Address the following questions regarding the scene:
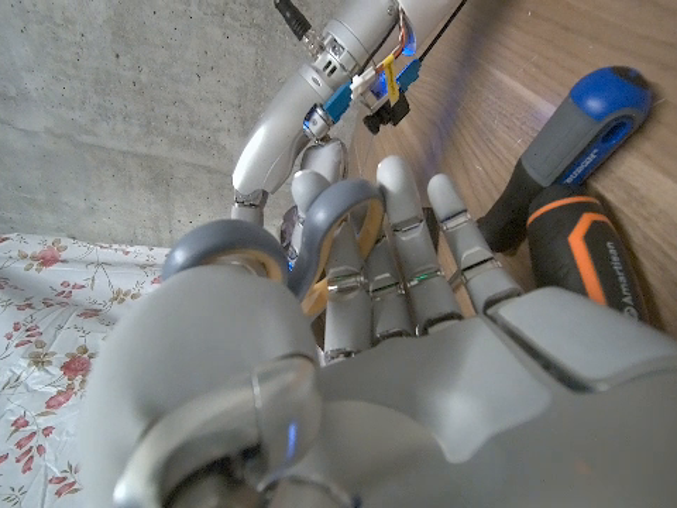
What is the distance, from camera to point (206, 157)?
90.1 cm

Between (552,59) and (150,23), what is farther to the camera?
(150,23)

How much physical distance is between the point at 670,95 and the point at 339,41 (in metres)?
0.22

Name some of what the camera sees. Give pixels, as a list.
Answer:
- scissors (319, 225)

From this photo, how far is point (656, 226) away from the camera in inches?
5.50

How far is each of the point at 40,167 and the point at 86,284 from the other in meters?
0.37

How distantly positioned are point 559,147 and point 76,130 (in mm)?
1084

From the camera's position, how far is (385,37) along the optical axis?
0.27m

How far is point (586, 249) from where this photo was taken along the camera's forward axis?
13.9 cm

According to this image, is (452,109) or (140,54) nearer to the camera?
(452,109)

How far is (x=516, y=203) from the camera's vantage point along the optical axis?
7.42 inches

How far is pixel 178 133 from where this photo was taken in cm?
85.6

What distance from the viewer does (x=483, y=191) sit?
26.6 cm

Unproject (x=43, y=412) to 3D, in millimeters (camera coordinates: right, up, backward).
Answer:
(-530, -262, -562)

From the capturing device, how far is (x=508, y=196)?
19.4 centimetres

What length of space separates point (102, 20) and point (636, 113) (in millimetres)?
959

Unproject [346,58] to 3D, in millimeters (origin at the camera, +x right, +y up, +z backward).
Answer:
(7, 152, -270)

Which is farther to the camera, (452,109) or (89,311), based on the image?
(89,311)
